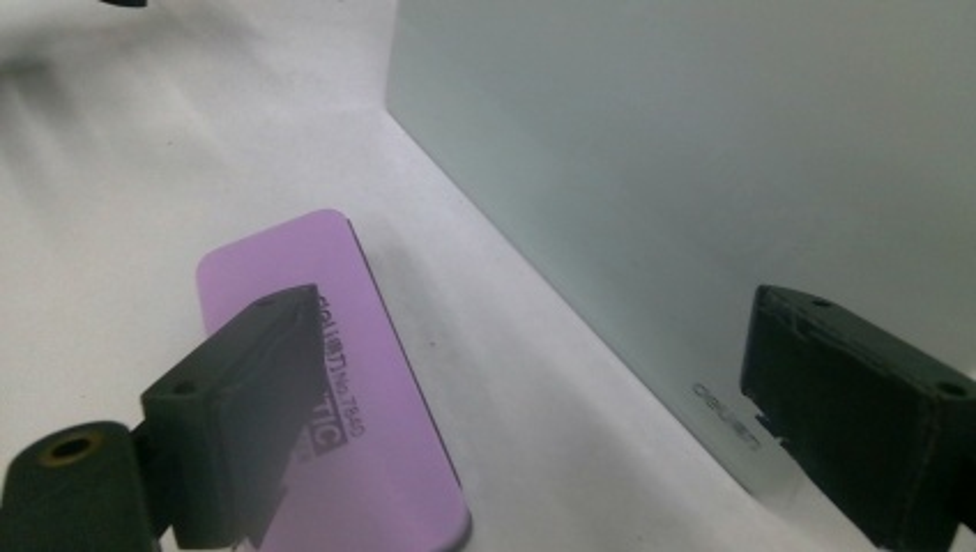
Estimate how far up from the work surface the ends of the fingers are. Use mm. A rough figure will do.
53
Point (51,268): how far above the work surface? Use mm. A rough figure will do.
0
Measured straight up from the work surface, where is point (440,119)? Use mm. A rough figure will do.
18
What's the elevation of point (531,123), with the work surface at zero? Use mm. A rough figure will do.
42
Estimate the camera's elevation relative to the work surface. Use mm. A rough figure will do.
152
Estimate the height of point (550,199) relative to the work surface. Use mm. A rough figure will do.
26
